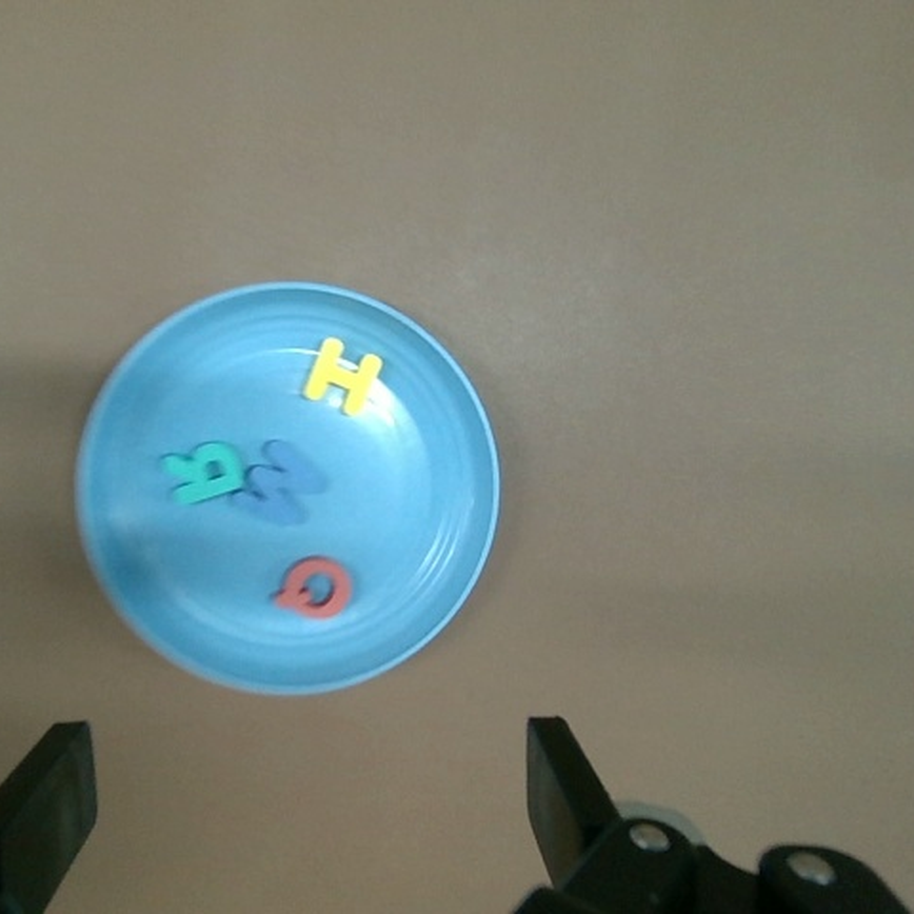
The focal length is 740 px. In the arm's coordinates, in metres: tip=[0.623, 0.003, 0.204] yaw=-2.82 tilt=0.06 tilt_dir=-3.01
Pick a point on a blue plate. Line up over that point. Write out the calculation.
Blue plate: pixel (286, 537)
Spot straight below the gripper: (311, 526)
Error right in the image ~ -0.012 m
Error up in the image ~ -0.005 m
Image right, in the arm's axes = (cos(yaw), sin(yaw)) = (cos(-2.82), sin(-2.82)) = (-0.949, -0.316)
Image up, in the arm's axes = (-sin(yaw), cos(yaw)) = (0.316, -0.949)
Move = error right * image right + error up * image up = -0.012 * (-0.949, -0.316) + (-0.005) * (0.316, -0.949) = (0.010, 0.009) m
Goal = tip + move = (0.623, 0.003) + (0.010, 0.009) = (0.633, 0.012) m
Distance to move = sqrt(0.010**2 + 0.009**2) = 0.013 m
Lined up already (within 0.02 m)? 0.013 < 0.02, so yes
